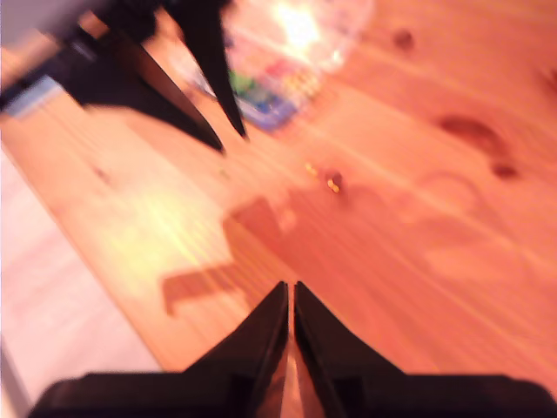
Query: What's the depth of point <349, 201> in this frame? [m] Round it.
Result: 0.25 metres
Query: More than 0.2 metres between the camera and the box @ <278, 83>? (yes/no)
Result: yes
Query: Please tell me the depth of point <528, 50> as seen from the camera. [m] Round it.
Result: 0.29 metres
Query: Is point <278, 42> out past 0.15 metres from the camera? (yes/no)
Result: yes
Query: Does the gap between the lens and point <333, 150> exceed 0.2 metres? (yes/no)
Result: yes
